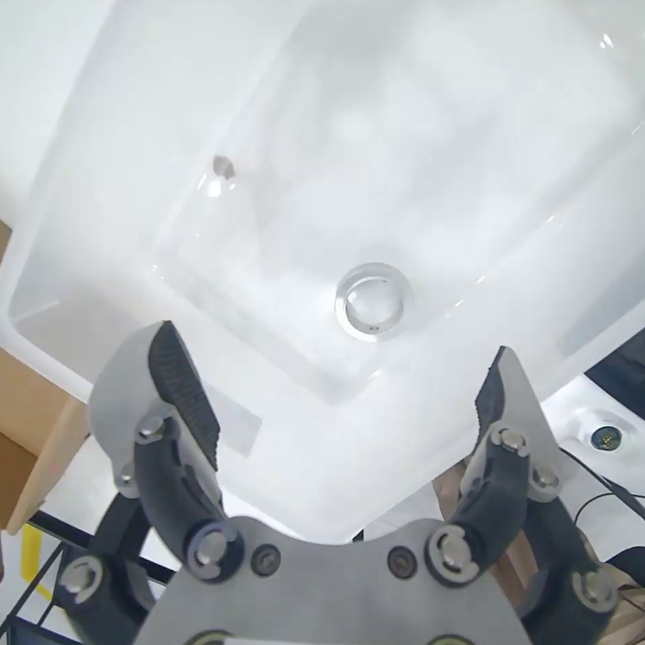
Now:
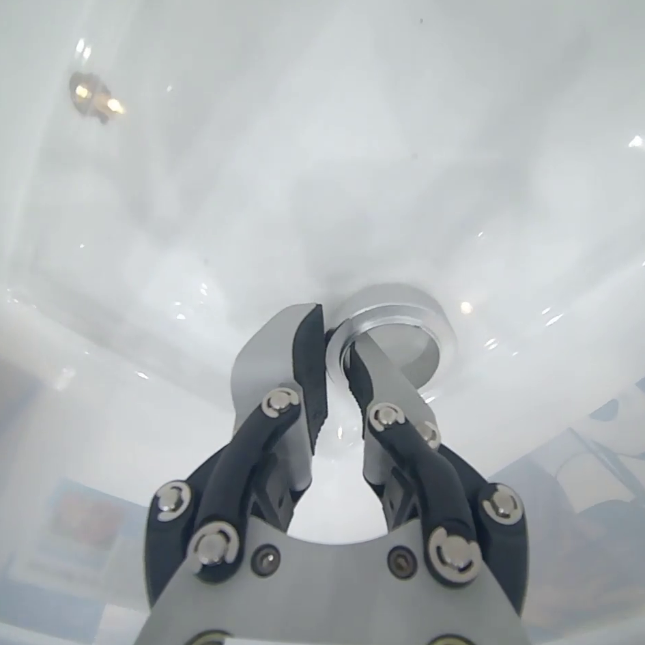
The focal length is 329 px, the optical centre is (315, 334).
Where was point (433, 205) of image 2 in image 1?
[394, 218]
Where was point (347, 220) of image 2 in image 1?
[348, 228]
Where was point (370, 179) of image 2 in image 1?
[359, 205]
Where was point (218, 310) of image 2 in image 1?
[274, 283]
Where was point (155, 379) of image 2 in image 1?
[227, 335]
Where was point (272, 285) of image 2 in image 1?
[306, 267]
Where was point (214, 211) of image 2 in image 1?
[277, 223]
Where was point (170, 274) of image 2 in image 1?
[249, 260]
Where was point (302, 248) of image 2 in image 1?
[323, 244]
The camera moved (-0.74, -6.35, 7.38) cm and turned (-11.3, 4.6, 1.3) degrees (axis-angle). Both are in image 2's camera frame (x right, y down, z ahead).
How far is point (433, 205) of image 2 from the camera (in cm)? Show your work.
Match in image 1: (394, 218)
Lens distortion: small
Without the rotation = (394, 218) rotated by (11.3, -4.6, -1.3) degrees = (369, 140)
Shift in y = 140 − 205 = -65 px
Pixels from centre = 140 − 334 = -194 px
Depth = (focal length × move down − pixels from centre × move ahead) / shift = (329 × (-6.35) − (-194) × 7.38) / (-65) = (-2089.15 − (-1431.72)) / (-65) = -657.43 / (-65) = 10.1 cm
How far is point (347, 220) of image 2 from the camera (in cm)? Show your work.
Match in image 1: (348, 228)
Lens distortion: small
Without the rotation = (348, 228) rotated by (11.3, -4.6, -1.3) degrees = (320, 151)
Shift in y = 151 − 220 = -69 px
Pixels from centre = 151 − 334 = -183 px
Depth = (focal length × move down − pixels from centre × move ahead) / shift = (329 × (-6.35) − (-183) × 7.38) / (-69) = (-2089.15 − (-1350.54)) / (-69) = -738.61 / (-69) = 10.7 cm
